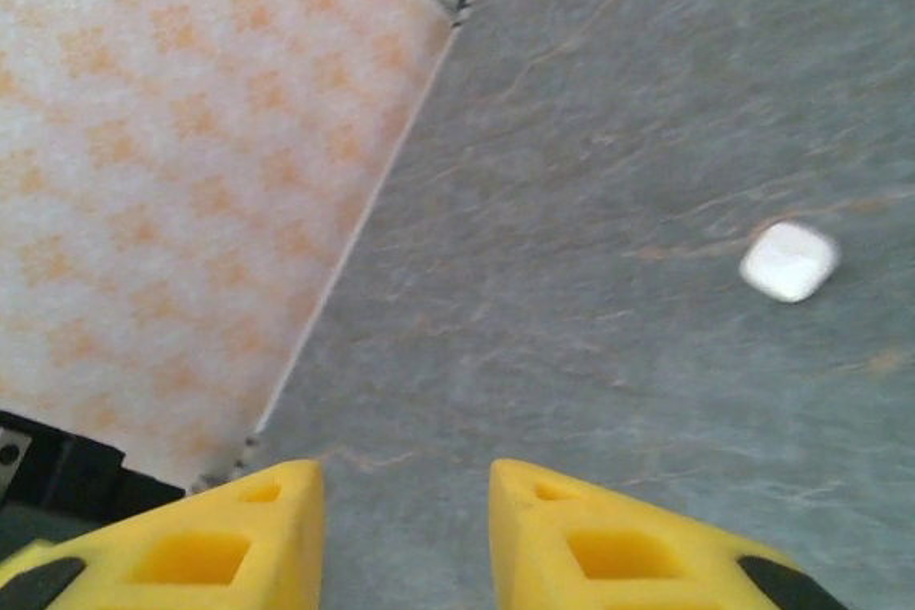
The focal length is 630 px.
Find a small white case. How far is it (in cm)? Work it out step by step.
Location: (791, 260)
Opposite edges: (768, 295), (812, 229)
Size in the image = √((812 − 768)² + (295 − 229)²) = 79 px
Actual size ≈ 4.7 cm
Depth = focal length × actual size / size in the image = 630 × 4.7 / 79 = 37.5 cm
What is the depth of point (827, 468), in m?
0.34
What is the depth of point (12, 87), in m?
0.62
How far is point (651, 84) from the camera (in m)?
0.55
